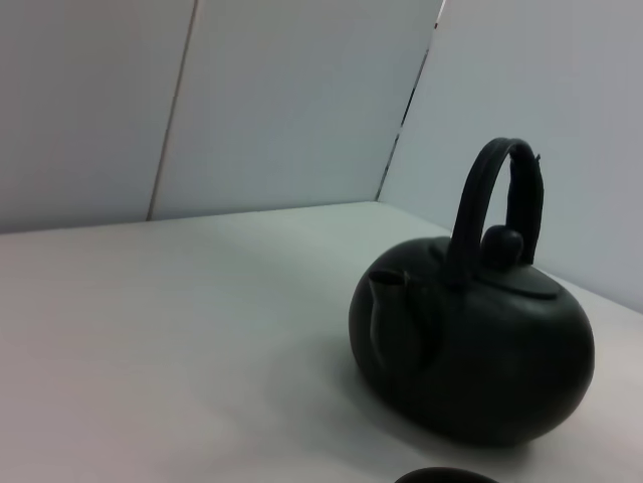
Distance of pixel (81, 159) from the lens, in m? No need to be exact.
About 0.43 m
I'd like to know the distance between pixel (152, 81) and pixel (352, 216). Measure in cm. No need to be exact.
About 33 cm
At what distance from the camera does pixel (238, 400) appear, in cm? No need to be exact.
About 30 cm
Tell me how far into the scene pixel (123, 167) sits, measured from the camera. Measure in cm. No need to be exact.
About 46 cm
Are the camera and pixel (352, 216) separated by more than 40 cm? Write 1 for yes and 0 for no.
1
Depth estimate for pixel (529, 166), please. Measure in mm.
About 350 mm
